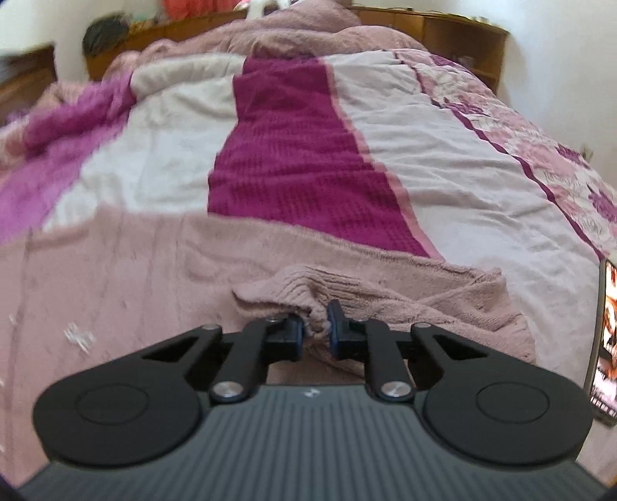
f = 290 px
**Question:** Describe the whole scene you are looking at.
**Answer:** You are looking across a bed covered with white, purple and pink striped bedding, with a dusty-pink garment spread out in front of you and bunched up at your black gripper. Wooden furniture stands behind the bed against a pale wall. At the right edge, part of a dark-framed device with a lit, colourful screen is visible.

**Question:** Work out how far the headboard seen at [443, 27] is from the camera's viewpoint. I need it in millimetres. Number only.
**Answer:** 1471

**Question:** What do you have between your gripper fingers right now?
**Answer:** A bunched-up piece of dusty-pink fabric.

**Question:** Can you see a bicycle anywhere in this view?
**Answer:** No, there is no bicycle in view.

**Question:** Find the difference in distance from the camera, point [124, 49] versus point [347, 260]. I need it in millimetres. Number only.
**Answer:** 1340

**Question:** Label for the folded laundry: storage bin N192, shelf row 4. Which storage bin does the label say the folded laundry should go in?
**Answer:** The folded laundry should go in storage bin N192.

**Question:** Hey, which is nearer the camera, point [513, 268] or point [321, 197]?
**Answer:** point [513, 268]

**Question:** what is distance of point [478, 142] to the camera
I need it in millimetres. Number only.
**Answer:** 350

